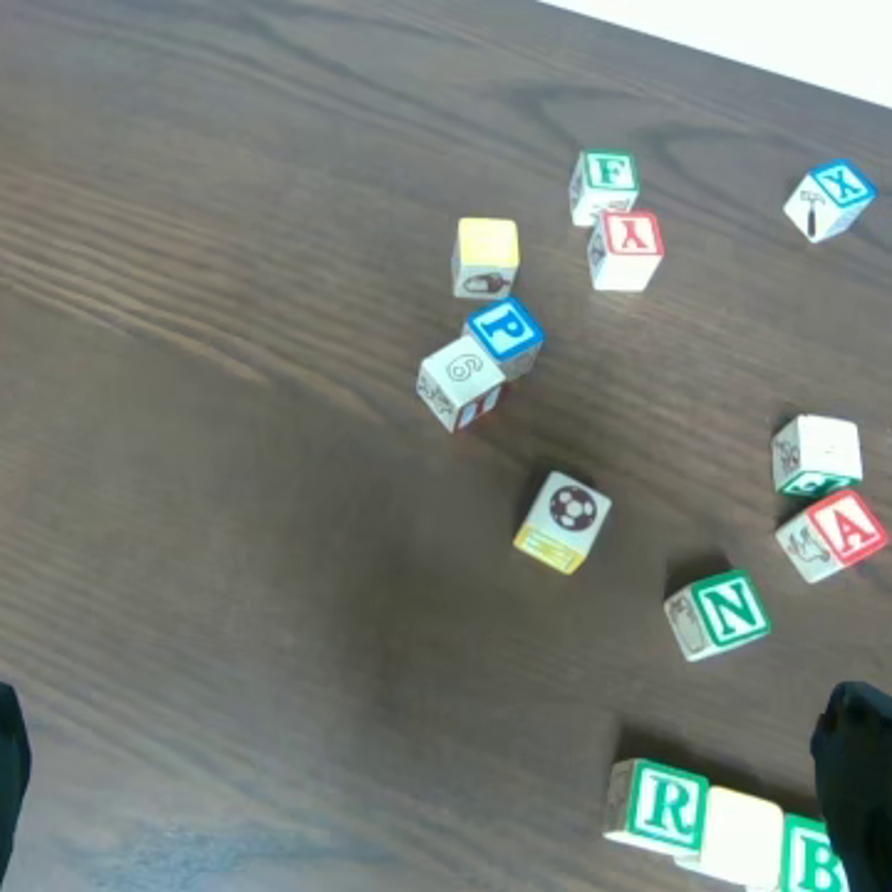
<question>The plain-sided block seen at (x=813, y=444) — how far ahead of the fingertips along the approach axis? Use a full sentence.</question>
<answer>The approach-axis offset between the TCP and the plain-sided block seen at (x=813, y=444) is 0.274 m.</answer>
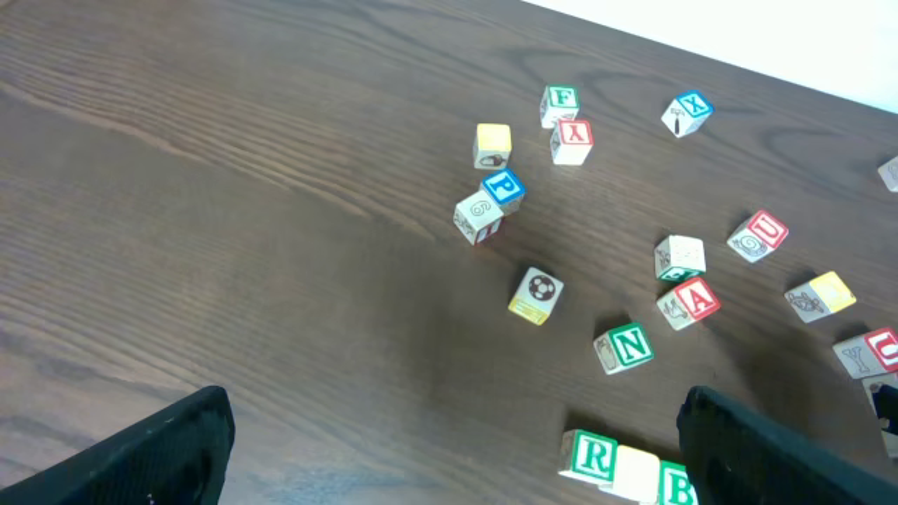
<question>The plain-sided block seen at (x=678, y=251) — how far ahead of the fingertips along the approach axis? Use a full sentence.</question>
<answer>The approach-axis offset between the TCP and the plain-sided block seen at (x=678, y=251) is 0.274 m.</answer>
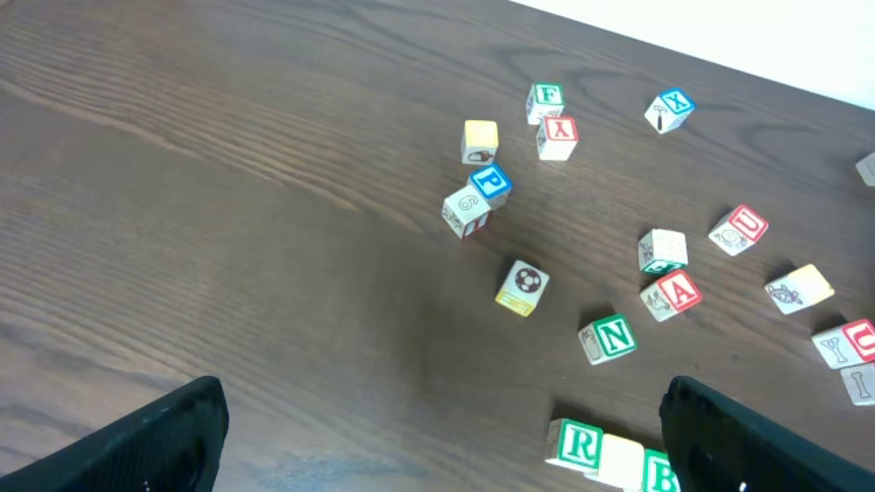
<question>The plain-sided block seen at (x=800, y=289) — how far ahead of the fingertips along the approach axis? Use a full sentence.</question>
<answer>The approach-axis offset between the TCP and the plain-sided block seen at (x=800, y=289) is 0.253 m.</answer>
